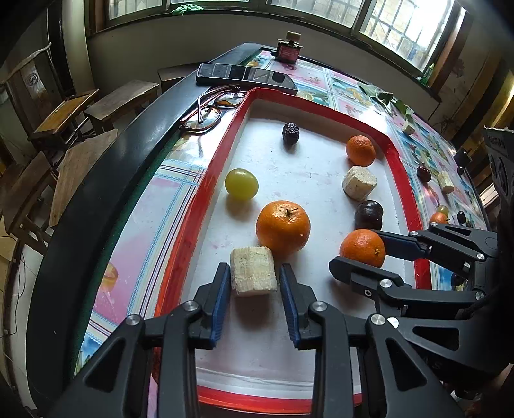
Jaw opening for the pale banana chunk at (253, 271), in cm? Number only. 2.5
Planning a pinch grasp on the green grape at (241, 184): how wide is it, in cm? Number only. 2.6
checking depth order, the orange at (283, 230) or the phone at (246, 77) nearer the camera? orange
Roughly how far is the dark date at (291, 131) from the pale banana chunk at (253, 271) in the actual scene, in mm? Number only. 148
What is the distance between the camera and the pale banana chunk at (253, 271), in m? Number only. 0.105
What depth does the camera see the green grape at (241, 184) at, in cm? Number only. 14.2
